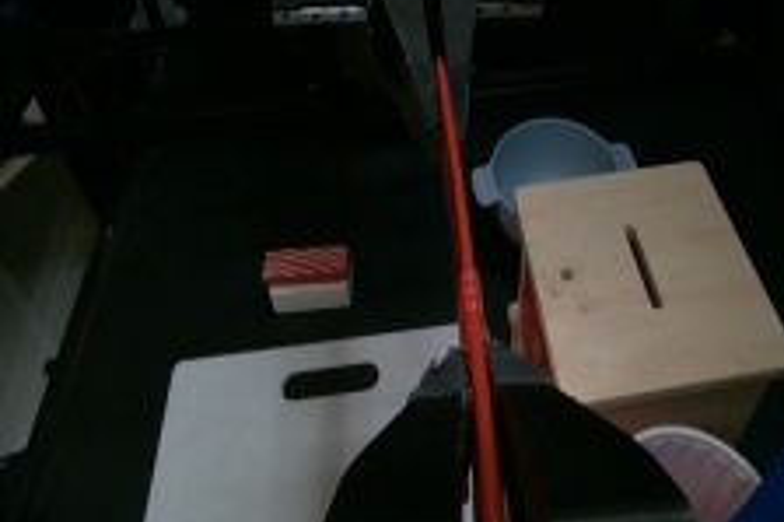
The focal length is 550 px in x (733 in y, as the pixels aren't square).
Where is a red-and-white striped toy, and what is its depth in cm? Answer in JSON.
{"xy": [309, 275], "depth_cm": 49.3}
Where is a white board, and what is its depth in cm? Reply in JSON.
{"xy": [229, 492], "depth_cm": 41.4}
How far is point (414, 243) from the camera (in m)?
0.549
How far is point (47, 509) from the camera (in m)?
0.412
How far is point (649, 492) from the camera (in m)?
0.076
